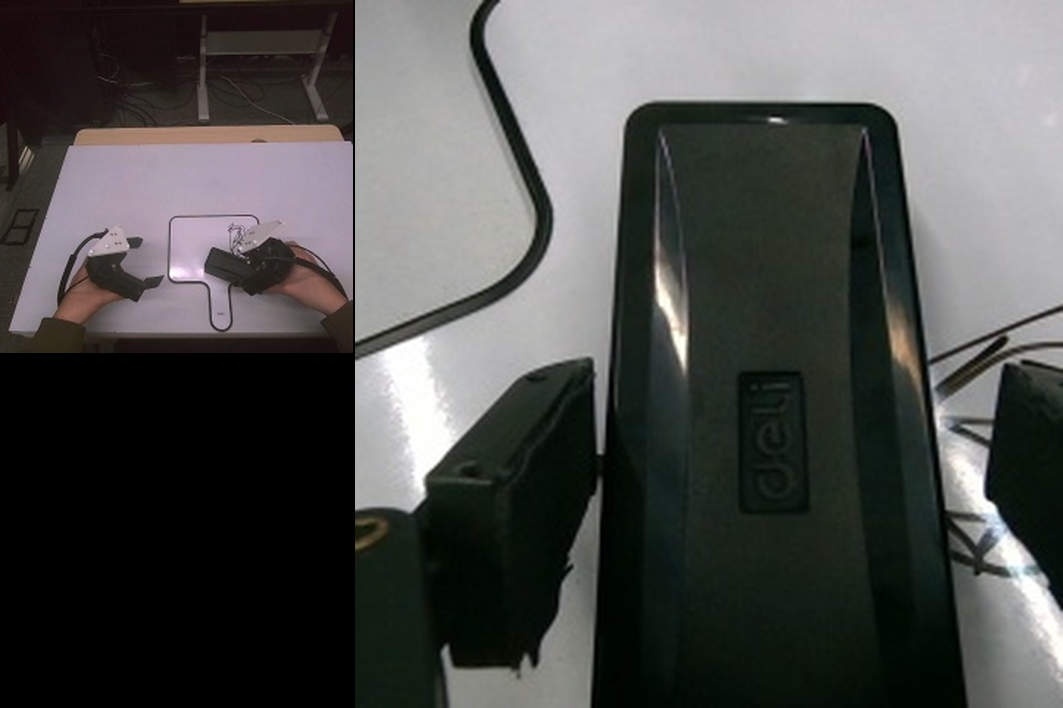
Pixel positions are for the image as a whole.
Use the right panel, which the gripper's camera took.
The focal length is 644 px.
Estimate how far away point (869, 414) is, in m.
0.096
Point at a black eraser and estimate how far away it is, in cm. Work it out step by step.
Position in the image: (774, 296)
Edges: (610, 405), (931, 405)
Size in pixels = 931 − 610 = 321 px
Actual size ≈ 4.8 cm
Depth = focal length × actual size / size in pixels = 644 × 4.8 / 321 = 9.6 cm
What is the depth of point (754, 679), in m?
0.083
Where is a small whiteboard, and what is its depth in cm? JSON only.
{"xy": [1052, 163], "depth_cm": 14.7}
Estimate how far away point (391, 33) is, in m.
0.162
